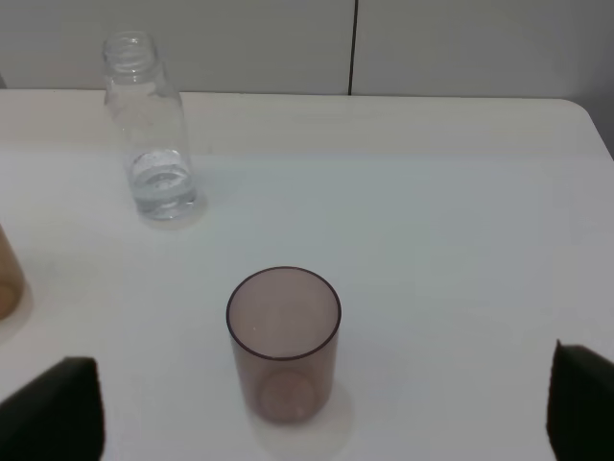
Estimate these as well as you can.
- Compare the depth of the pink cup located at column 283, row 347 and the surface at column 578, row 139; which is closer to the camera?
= pink cup located at column 283, row 347
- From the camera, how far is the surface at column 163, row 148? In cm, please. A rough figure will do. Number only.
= 45
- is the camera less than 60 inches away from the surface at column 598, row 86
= Yep.
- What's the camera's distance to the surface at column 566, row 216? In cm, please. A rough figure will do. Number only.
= 53
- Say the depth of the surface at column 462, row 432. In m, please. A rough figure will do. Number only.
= 0.38
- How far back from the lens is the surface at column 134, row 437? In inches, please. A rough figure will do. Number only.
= 15
